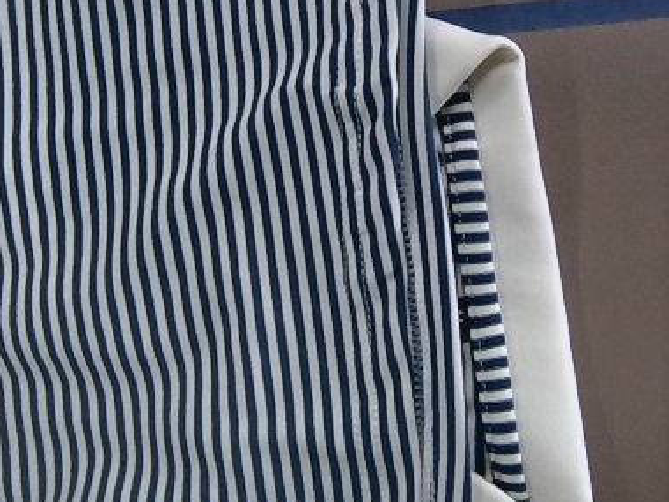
Operator: Which of the two, the spot at pixel (73, 481) or the spot at pixel (661, 268), is further from the camera?
Robot: the spot at pixel (73, 481)
Operator: what is distance between the spot at pixel (208, 80) and the spot at pixel (365, 319)
Robot: 3.8 in
Operator: What is the depth value of the spot at pixel (365, 319)?
Robot: 10.5 in
